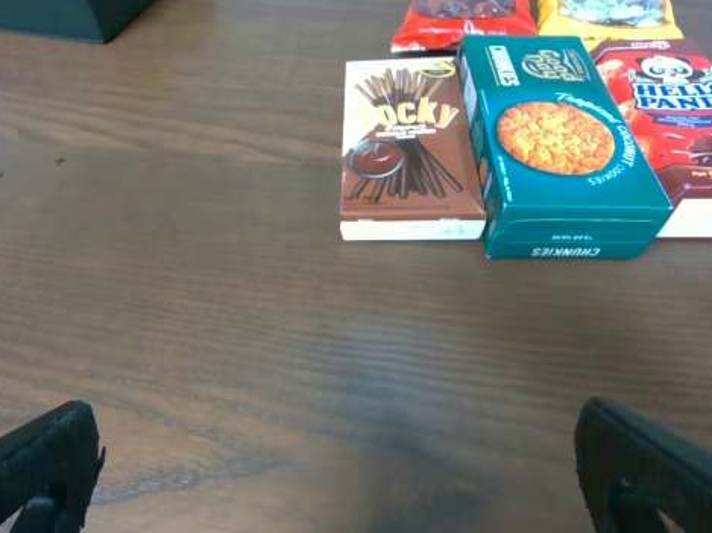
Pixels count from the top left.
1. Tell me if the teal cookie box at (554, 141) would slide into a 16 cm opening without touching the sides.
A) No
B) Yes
B
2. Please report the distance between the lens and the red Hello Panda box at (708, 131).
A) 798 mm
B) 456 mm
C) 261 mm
C
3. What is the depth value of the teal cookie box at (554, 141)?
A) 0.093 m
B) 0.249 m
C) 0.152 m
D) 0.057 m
B
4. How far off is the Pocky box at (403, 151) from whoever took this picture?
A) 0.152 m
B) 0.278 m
B
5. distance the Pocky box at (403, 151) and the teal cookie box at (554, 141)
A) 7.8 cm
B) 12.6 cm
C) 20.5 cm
A
